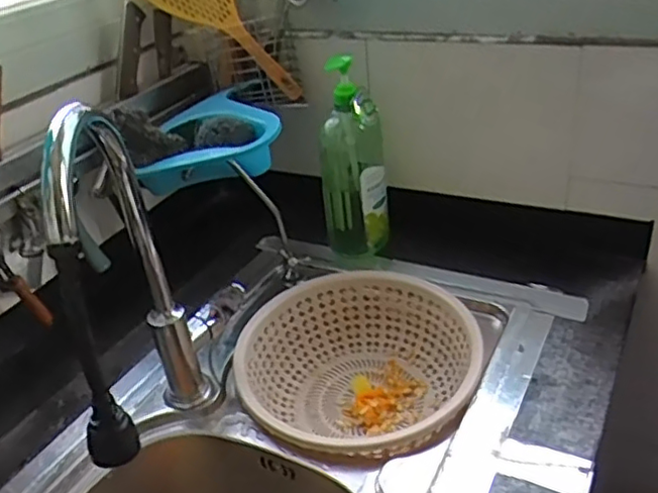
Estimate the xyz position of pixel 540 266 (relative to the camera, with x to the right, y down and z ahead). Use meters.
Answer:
(0.329, 0.031, 1.016)

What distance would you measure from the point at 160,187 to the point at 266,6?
0.423 metres

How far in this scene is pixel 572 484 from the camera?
0.635 m

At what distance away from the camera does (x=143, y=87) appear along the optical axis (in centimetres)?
104.6

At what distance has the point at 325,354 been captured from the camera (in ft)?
3.190

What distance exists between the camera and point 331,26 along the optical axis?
3.619ft

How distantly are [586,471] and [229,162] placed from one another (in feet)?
1.938

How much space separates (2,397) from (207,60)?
0.624 m

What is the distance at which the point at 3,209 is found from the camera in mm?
811

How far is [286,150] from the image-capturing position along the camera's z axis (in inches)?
45.07

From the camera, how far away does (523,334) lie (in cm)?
83.3

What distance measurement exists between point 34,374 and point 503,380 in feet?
2.134

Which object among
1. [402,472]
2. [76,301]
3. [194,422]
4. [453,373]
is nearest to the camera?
[76,301]

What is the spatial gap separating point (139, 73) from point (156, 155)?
17.5 cm

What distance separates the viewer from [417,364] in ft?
3.062

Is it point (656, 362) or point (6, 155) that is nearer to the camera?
point (6, 155)

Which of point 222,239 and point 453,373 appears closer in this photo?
point 453,373

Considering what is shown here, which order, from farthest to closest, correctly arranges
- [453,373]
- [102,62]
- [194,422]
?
[102,62]
[453,373]
[194,422]

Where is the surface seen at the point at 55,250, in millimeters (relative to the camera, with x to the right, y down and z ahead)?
(-200, 3, 475)

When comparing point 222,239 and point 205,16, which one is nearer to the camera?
point 205,16

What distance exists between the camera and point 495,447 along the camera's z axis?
0.680 metres

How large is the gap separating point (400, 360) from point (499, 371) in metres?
0.200

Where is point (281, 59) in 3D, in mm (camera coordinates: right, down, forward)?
(-81, -315, 1096)
